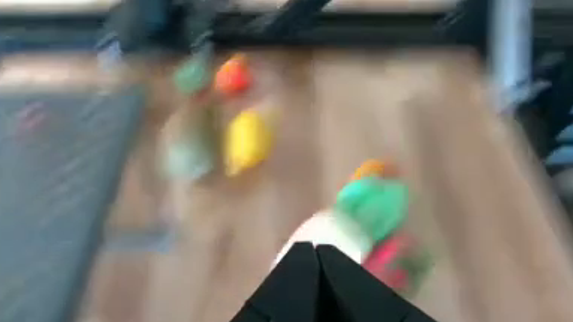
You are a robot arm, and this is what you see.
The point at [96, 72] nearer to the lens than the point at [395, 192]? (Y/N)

N

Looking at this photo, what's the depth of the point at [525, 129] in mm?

The distance between the lens and the point at [525, 129] is 522 mm.

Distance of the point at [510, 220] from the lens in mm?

The range from the camera to the point at [510, 220] is 424 mm.

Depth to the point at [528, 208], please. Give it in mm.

The point at [528, 208] appears at a camera distance of 436 mm.

